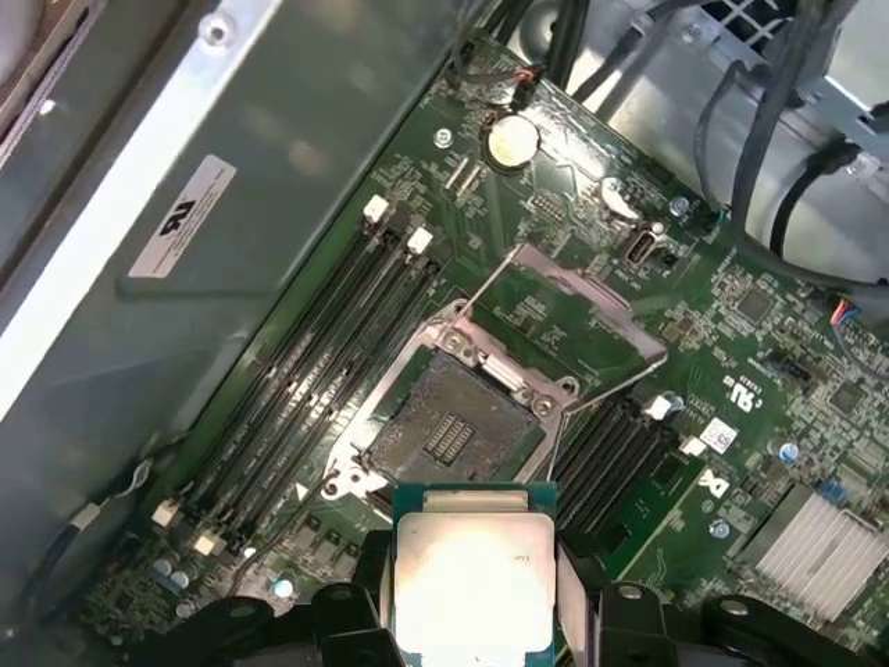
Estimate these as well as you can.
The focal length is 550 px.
Q1. If someone slid the cpu over to the open socket, would it travel up or down in the frame?
A1. Up.

Q2. Suppose the open socket doesn't move. Would the cpu have to travel farther from the camera or closer to the camera to reach it?
A2. Farther.

Q3. Is the open socket too wide for the fingers, given they open to 100mm?
A3. No.

